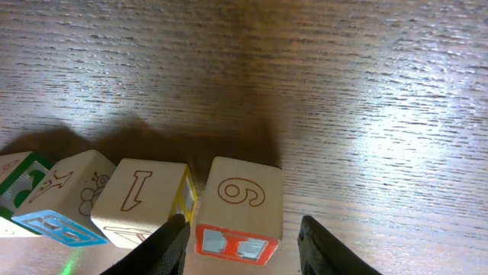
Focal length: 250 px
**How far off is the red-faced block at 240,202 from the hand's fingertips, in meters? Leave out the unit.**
0.012

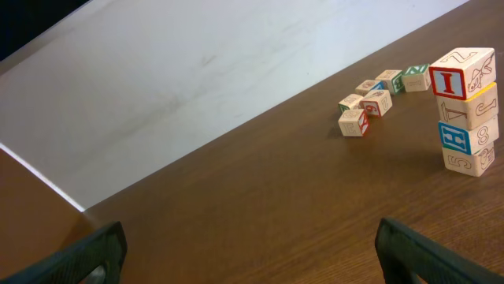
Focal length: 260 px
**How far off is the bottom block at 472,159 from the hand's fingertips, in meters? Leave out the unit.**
0.257

